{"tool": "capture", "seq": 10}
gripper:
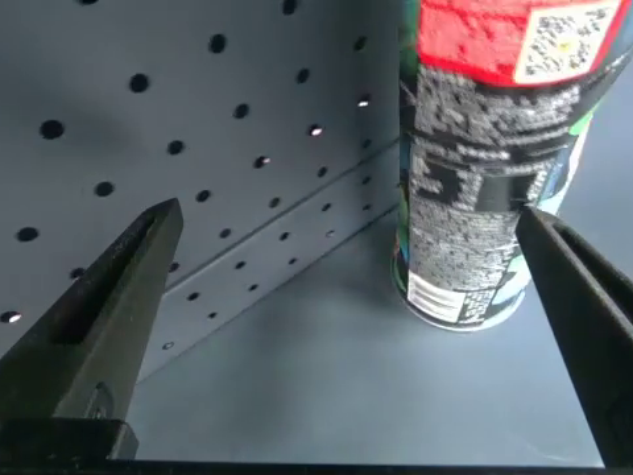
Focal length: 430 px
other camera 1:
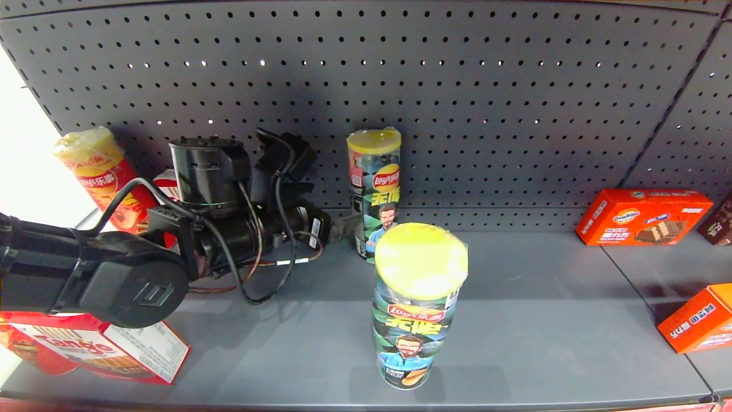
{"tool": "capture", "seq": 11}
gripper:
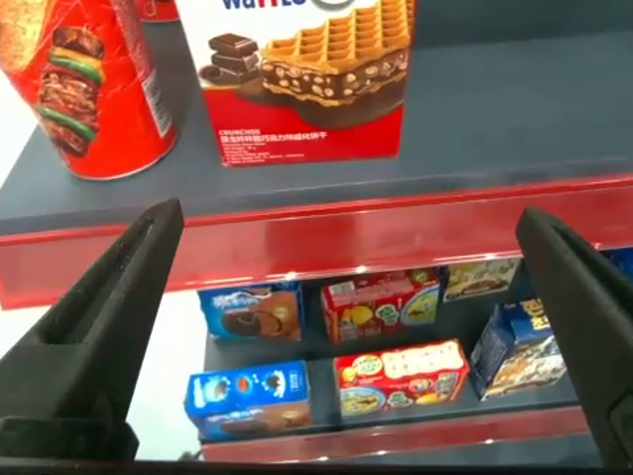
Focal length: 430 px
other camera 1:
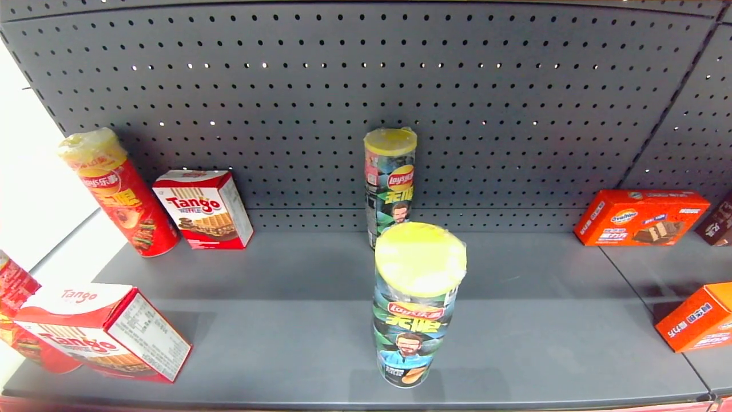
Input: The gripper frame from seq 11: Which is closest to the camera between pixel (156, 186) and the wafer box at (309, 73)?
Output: the wafer box at (309, 73)
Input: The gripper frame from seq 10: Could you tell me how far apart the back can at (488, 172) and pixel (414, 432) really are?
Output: approx. 13.0 centimetres
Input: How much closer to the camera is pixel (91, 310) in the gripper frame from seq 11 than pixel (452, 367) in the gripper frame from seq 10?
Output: 12.2 centimetres
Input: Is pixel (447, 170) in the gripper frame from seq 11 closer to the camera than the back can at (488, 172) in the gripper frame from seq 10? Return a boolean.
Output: false
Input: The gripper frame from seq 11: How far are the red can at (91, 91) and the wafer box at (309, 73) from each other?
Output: approx. 10.0 centimetres
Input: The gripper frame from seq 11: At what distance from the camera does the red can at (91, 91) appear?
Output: approx. 19.6 centimetres
